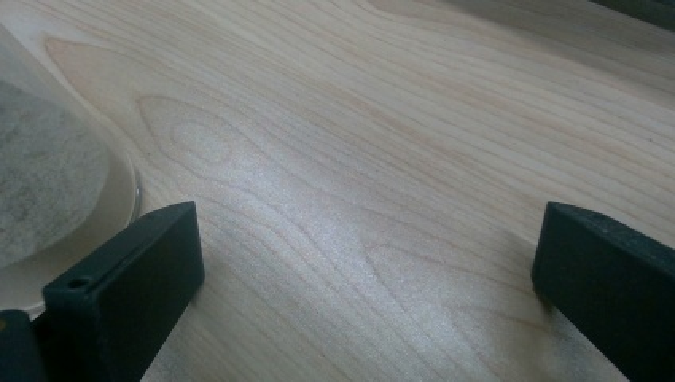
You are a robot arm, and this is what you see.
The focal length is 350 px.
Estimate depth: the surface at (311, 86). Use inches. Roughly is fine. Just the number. 6
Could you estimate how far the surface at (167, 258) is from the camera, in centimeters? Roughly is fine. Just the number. 7
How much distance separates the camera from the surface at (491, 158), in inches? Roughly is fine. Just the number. 6
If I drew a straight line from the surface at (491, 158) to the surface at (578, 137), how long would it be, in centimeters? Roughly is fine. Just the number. 4
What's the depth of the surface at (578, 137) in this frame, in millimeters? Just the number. 142
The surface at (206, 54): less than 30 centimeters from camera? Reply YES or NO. YES
